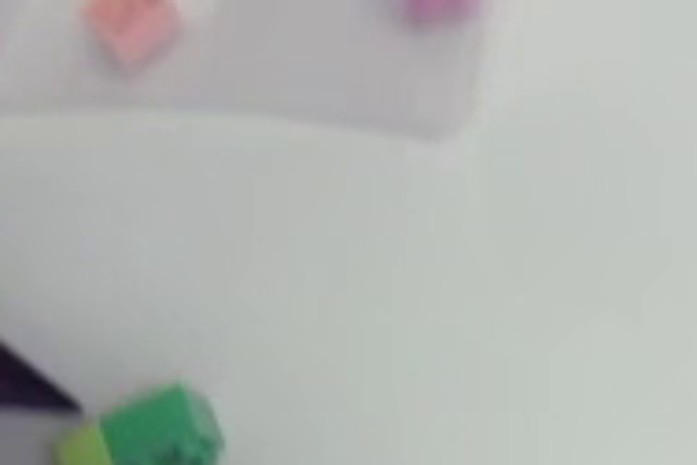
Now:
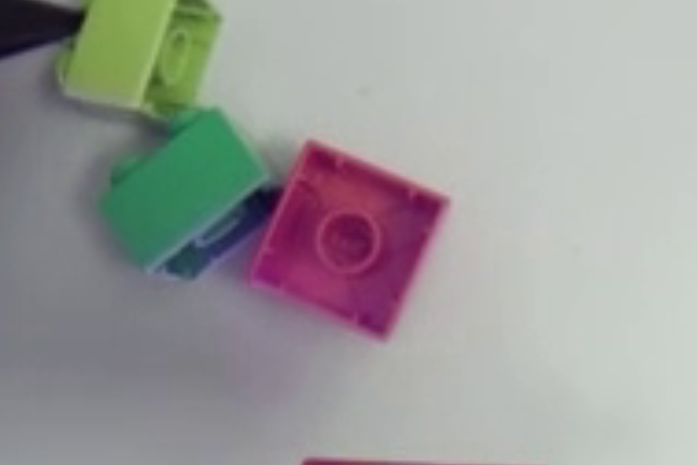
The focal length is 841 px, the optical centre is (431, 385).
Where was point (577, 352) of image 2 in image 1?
out of view
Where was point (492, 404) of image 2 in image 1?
out of view
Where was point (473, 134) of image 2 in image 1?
out of view
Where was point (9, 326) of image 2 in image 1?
out of view
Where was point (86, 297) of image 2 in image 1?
out of view
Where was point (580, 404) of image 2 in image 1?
out of view
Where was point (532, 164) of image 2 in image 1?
out of view
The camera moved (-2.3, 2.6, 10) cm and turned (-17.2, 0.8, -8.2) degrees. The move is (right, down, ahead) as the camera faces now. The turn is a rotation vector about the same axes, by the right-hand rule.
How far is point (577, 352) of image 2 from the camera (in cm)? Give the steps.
Same point in image 1: out of view, so can't triangulate
Estimated depth ≈ 18.6 cm
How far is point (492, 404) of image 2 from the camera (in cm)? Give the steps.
Same point in image 1: out of view, so can't triangulate
Estimated depth ≈ 18.8 cm
